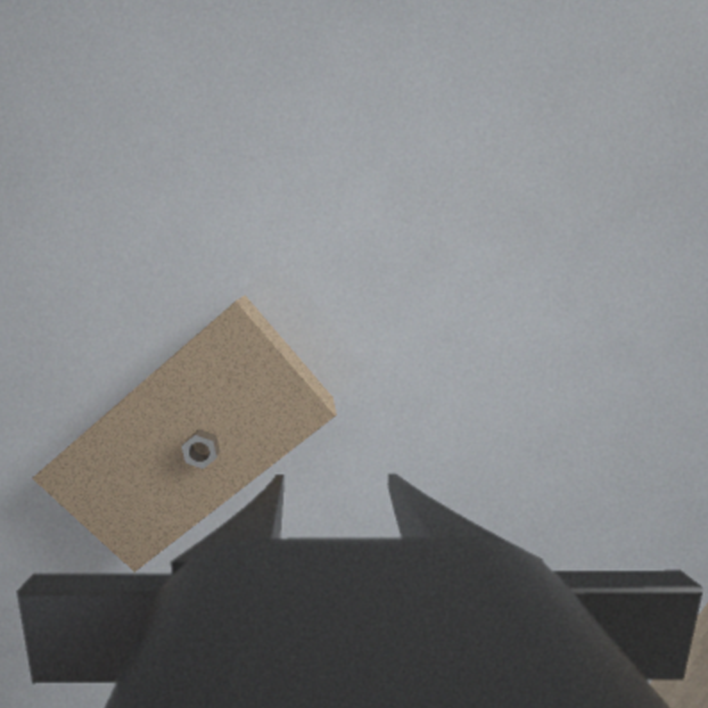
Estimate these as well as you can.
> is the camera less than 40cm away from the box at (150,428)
yes
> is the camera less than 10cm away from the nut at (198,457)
no
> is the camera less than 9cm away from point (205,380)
no
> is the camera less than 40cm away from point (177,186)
yes
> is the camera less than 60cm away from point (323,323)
yes
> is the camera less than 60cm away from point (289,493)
yes
